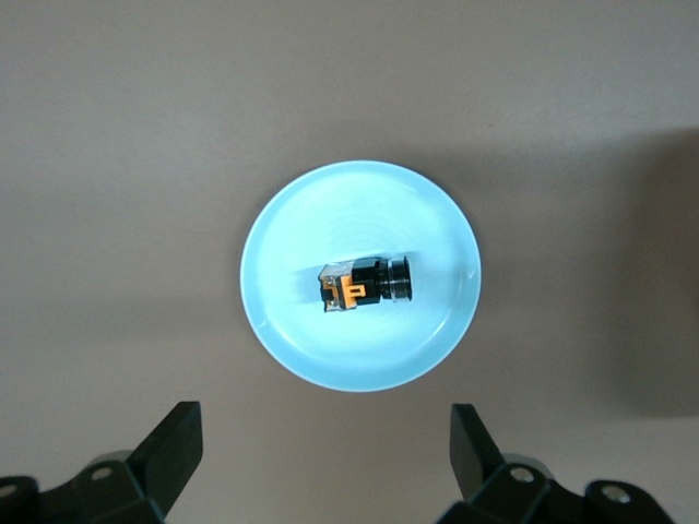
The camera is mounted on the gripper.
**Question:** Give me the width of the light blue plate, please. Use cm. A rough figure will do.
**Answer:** About 19 cm.

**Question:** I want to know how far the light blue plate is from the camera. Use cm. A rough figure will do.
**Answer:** About 33 cm.

